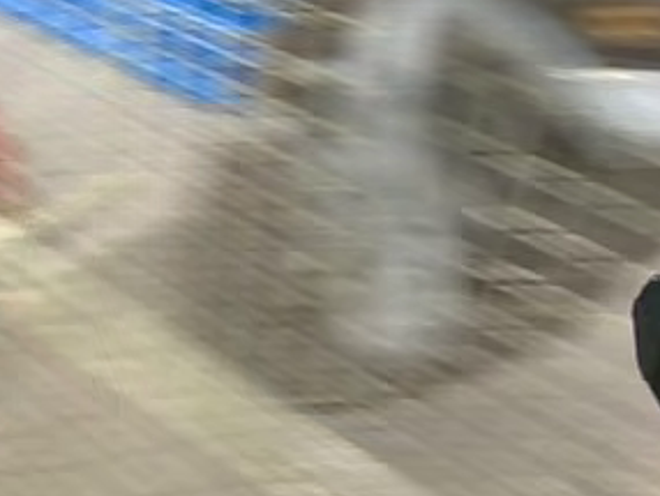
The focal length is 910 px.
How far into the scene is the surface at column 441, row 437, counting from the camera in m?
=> Roughly 0.326 m.
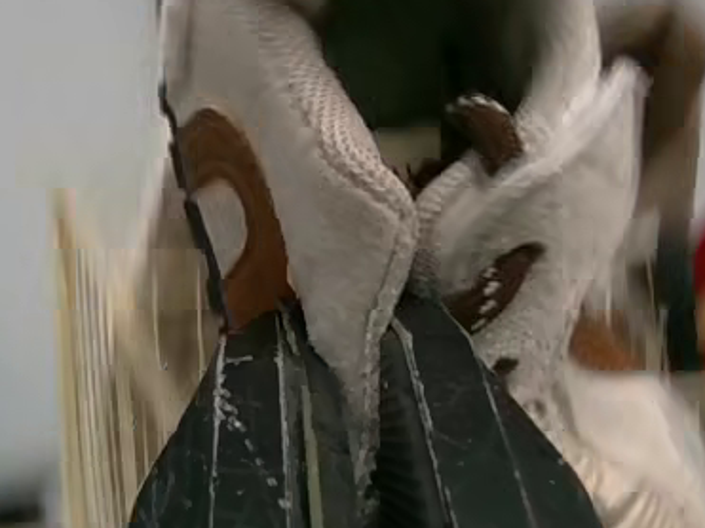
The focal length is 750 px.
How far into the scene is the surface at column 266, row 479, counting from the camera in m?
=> Roughly 0.060 m.
